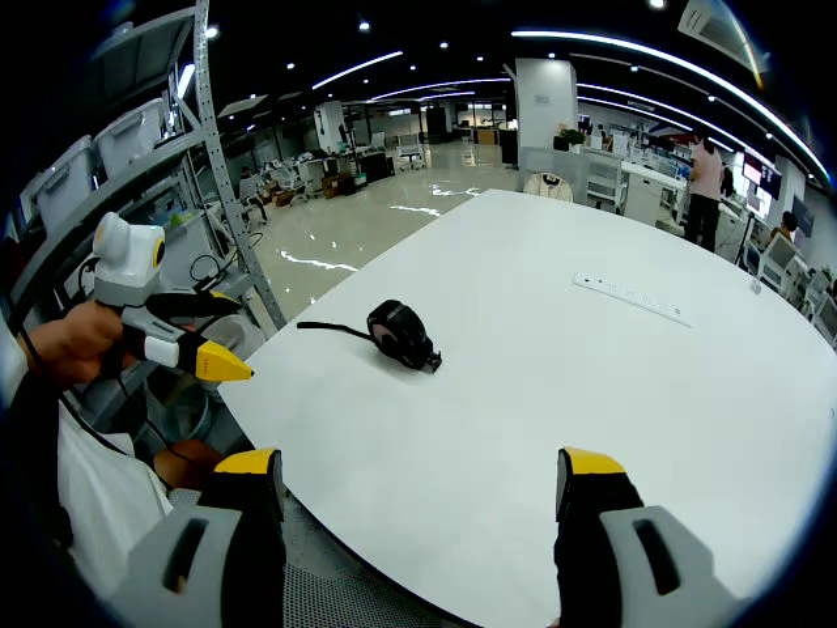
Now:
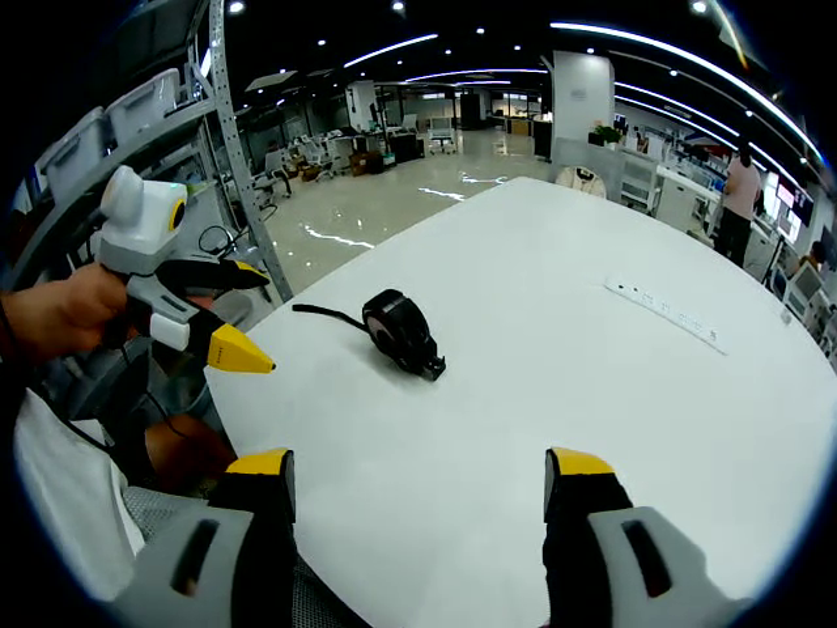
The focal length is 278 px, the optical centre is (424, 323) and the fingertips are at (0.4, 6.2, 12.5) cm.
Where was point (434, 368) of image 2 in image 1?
[433, 363]
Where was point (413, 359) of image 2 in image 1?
[414, 356]
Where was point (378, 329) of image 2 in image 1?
[383, 333]
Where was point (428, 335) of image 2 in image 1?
[425, 335]
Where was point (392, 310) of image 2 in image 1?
[395, 316]
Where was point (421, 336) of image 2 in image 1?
[420, 336]
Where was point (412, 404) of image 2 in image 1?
[414, 402]
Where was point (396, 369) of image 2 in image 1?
[400, 368]
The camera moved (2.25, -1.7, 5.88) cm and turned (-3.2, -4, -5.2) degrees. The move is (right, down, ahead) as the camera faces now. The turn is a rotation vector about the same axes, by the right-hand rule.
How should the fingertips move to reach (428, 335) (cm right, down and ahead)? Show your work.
Same point in image 1: (425, 335)
Lens distortion: small
Without the rotation = (425, 335) rotated by (3.2, 4, 5.2) degrees = (444, 320)
Parallax in x = 444 - 428 = 16 px
Pixels from centre = 444 - 424 = 20 px
Depth = (focal length * move right - pixels from centre * move ahead) / parallax = (278 * 2.25 - 20 * 5.88) / 16 = (625.5 - 117.6) / 16 = 507.9 / 16 = 31.7 cm
Right of the camera = (x - centre x) * depth / focal length = (428 - 424) * 31.7 / 278 = 0.5 cm
Down from the camera = (y - centre y) * depth / focal length = (335 - 323) * 31.7 / 278 = 1.4 cm
From the fingertips = (right, down, depth) - fingertips = (0.5, 1.4, 31.7) - (0.4, 6.2, 12.5) = (0.1, -4.8, 19.2) cm
Is that point where the fingertips would close? no
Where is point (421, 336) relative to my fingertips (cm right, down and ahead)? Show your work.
Same point in image 1: (420, 336)
Lens distortion: small
Without the rotation = (420, 336) rotated by (3.2, 4, 5.2) degrees = (439, 321)
Parallax in x = 439 - 421 = 18 px
Pixels from centre = 439 - 424 = 15 px
Depth = (focal length * move right - pixels from centre * move ahead) / parallax = (278 * 2.25 - 15 * 5.88) / 18 = (625.5 - 88.2) / 18 = 537.3 / 18 = 29.8 cm
Right of the camera = (x - centre x) * depth / focal length = (421 - 424) * 29.8 / 278 = -0.3 cm
Down from the camera = (y - centre y) * depth / focal length = (336 - 323) * 29.8 / 278 = 1.4 cm
From the fingertips = (right, down, depth) - fingertips = (-0.3, 1.4, 29.8) - (0.4, 6.2, 12.5) = (-0.7, -4.8, 17.3) cm
Is that point where the fingertips would close? no
